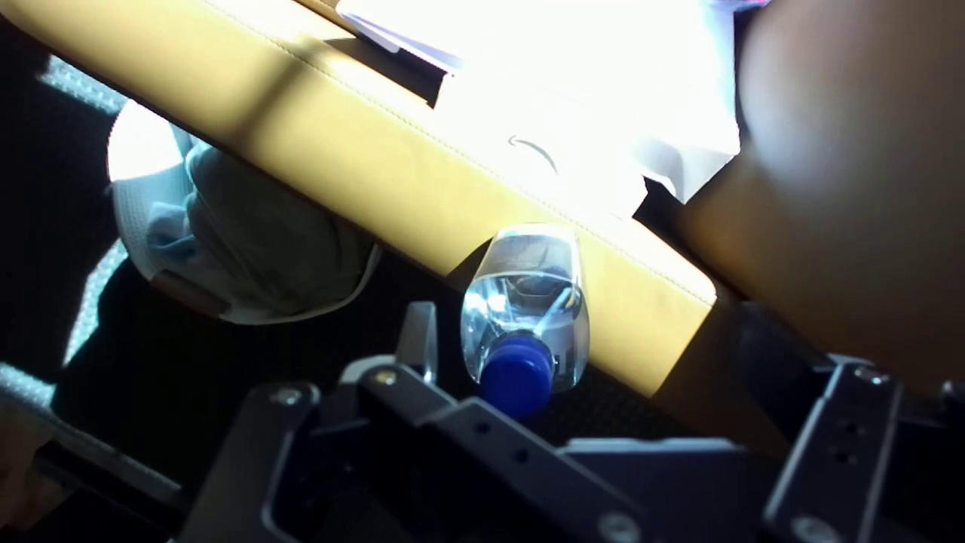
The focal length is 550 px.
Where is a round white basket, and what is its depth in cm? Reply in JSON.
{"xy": [249, 242], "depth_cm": 79.1}
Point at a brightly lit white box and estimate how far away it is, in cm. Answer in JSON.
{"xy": [588, 98], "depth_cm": 41.8}
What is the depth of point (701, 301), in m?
0.38
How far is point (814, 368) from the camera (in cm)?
12.6
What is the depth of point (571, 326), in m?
0.26
